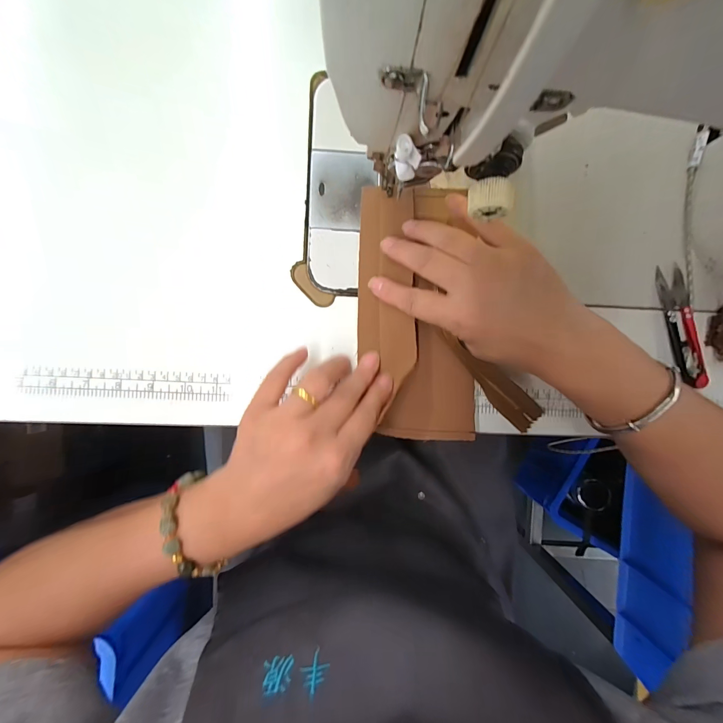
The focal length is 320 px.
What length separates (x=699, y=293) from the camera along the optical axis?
0.28 meters

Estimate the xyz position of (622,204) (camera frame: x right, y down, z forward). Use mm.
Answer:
(227, -137, 282)

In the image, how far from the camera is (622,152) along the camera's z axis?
28.1cm

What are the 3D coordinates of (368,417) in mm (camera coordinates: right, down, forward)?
(5, 40, 234)

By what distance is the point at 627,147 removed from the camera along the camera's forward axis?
0.28m

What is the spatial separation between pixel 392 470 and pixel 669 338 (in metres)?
0.31

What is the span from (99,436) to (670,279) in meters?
1.06

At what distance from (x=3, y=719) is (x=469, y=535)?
395 millimetres

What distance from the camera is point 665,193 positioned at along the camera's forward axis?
0.28m

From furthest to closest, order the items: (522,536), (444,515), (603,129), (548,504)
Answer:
(522,536)
(548,504)
(444,515)
(603,129)

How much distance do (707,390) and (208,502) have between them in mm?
406

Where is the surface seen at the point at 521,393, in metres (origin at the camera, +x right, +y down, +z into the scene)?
(0.132, 0.026, 0.268)

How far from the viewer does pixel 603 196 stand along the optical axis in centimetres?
28.1

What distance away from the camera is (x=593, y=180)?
28.0 centimetres

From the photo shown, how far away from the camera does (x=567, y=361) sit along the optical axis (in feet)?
0.72

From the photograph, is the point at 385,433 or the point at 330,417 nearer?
the point at 330,417

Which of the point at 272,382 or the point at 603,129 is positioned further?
the point at 603,129

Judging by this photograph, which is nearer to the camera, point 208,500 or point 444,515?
point 208,500

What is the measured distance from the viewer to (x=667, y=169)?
0.28 m

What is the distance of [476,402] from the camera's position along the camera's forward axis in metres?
0.28

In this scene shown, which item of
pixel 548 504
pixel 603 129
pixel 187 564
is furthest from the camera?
pixel 548 504

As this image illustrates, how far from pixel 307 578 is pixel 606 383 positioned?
259 millimetres

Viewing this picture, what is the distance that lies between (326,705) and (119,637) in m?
0.43
